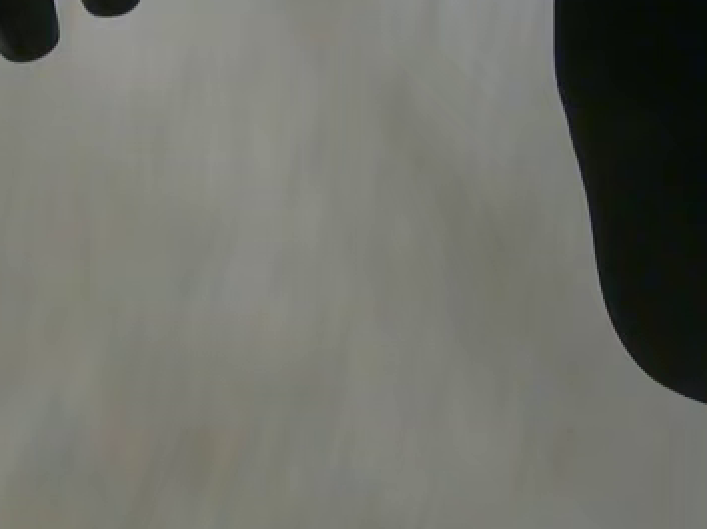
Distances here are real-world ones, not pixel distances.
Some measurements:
The spot at pixel [392, 500] and the spot at pixel [324, 218] sit about 22.3 centimetres from each other.
The range from the camera to the spot at pixel [392, 500] is 59.5 centimetres.
By my estimate, the spot at pixel [644, 470] is 63.7 centimetres from the camera.
As the crow flies, the spot at pixel [120, 204] to the spot at pixel [392, 332] is 23.6 centimetres.
The camera is separated from the spot at pixel [366, 196] by 64.2 centimetres.
The spot at pixel [132, 462] is at a depth of 56.4 centimetres.
